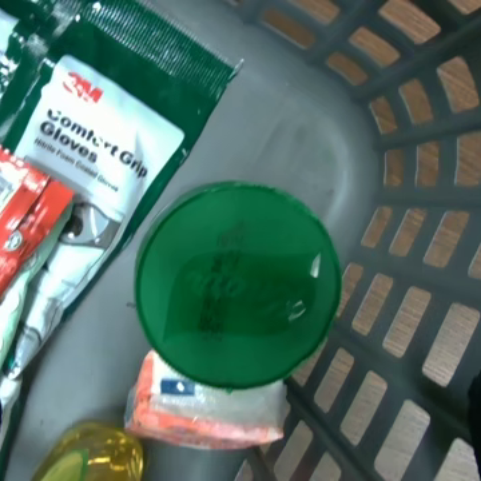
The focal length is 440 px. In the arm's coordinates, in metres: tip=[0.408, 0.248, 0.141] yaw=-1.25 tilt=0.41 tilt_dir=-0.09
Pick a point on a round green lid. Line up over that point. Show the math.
Round green lid: pixel (238, 278)
Where the gripper would land: (221, 342)
Offset right in the image: about 0.005 m
Offset up in the image: about 0.019 m
Image right, in the arm's axes = (cos(yaw), sin(yaw)) = (cos(-1.25), sin(-1.25)) = (0.315, -0.949)
Image up, in the arm's axes = (-sin(yaw), cos(yaw)) = (0.949, 0.315)
Move = offset right * image right + offset up * image up = 0.005 * (0.315, -0.949) + 0.019 * (0.949, 0.315) = (0.020, 0.001) m
Target = tip + move = (0.408, 0.248) + (0.020, 0.001) = (0.428, 0.249) m
Length of the move = sqrt(0.020^2 + 0.001^2) = 0.02002 m
Lined up already (within 0.02 m)? 0.02002 >= 0.02, so no
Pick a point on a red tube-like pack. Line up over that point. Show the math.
Red tube-like pack: pixel (16, 202)
Where the gripper would land: (221, 342)
Offset right in the image: about -0.072 m
Offset up in the image: about 0.042 m
Image right, in the arm's axes = (cos(yaw), sin(yaw)) = (cos(-1.25), sin(-1.25)) = (0.315, -0.949)
Image up, in the arm's axes = (-sin(yaw), cos(yaw)) = (0.949, 0.315)
Move = offset right * image right + offset up * image up = -0.072 * (0.315, -0.949) + 0.042 * (0.949, 0.315) = (0.017, 0.082) m
Target = tip + move = (0.408, 0.248) + (0.017, 0.082) = (0.425, 0.330) m
Length of the move = sqrt(0.017^2 + 0.082^2) = 0.084 m
Lined up already (within 0.02 m)? 0.084 >= 0.02, so no
